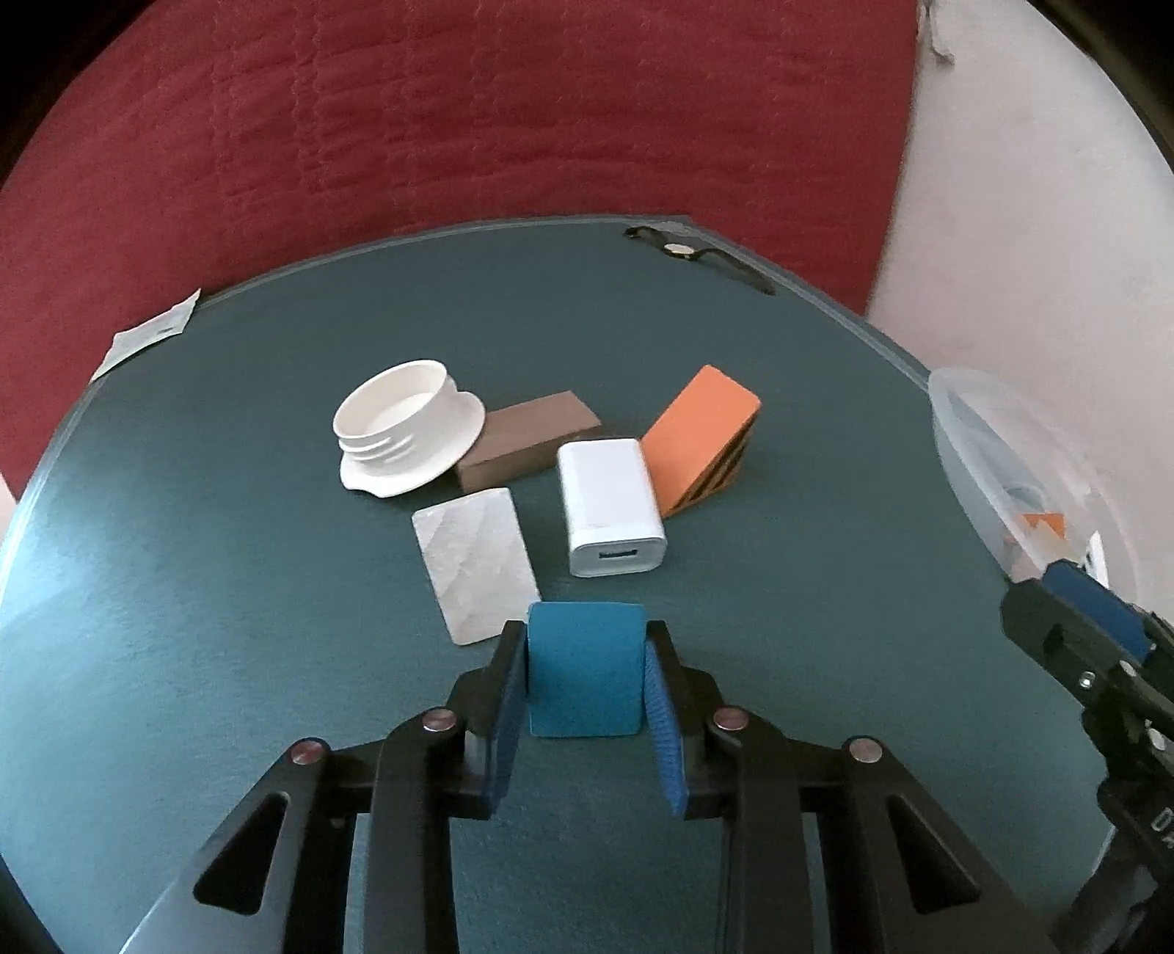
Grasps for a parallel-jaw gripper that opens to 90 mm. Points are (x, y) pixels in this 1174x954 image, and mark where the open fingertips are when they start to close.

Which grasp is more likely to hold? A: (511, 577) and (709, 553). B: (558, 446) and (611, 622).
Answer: B

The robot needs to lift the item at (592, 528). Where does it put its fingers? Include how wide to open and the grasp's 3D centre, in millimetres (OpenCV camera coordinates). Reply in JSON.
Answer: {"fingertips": [[542, 525], [663, 511]], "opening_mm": 43, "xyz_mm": [5, 1, 156]}

